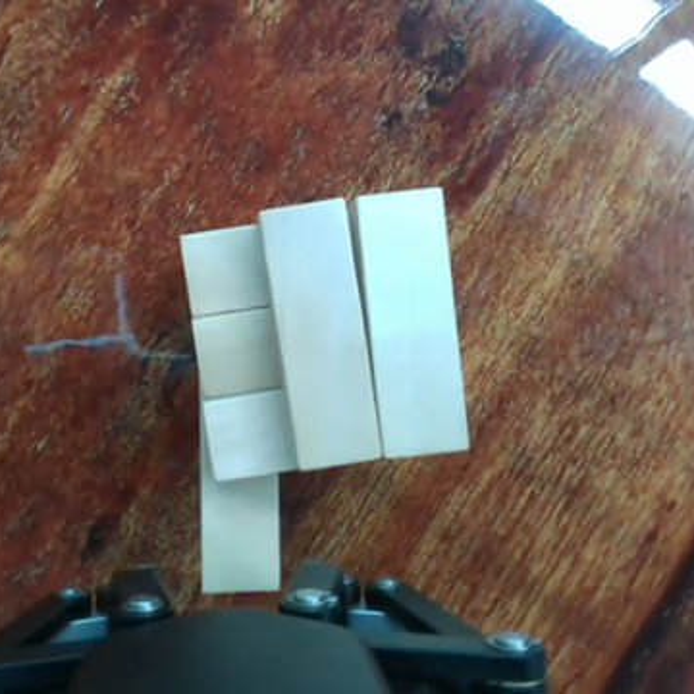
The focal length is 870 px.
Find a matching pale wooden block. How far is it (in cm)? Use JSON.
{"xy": [400, 218], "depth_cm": 24.8}
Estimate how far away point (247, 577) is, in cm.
27.7
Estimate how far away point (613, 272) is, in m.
0.355
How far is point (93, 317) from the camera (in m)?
0.348
